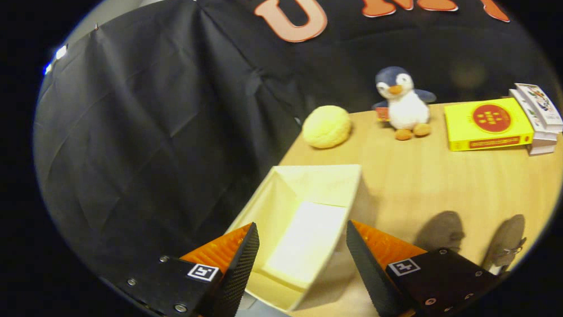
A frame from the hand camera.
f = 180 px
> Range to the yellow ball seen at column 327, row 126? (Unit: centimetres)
approx. 55.9 centimetres
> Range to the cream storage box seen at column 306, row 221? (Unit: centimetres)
approx. 40.7 centimetres
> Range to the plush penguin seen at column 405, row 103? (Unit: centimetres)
approx. 42.4 centimetres
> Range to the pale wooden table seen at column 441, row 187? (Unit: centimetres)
approx. 30.5 centimetres
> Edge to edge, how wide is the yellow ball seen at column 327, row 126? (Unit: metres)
approx. 0.163 metres
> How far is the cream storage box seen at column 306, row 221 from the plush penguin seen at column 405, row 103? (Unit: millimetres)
approx. 430 millimetres
